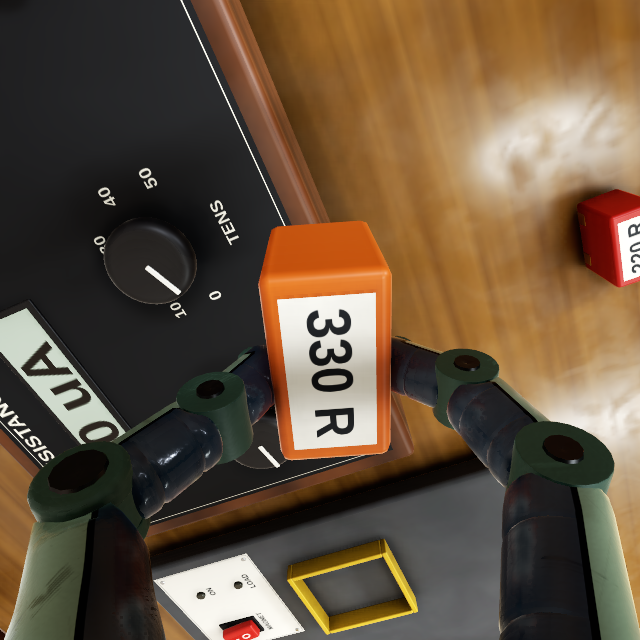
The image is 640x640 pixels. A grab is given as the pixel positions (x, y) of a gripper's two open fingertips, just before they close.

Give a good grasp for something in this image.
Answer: [[366, 566], [422, 560]]

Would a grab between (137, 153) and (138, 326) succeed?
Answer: Yes

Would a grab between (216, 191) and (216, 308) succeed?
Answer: No

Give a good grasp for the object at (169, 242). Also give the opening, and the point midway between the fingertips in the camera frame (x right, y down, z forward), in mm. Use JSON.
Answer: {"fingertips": [[100, 198], [216, 298]], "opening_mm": 55, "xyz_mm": [-60, -26, 171]}

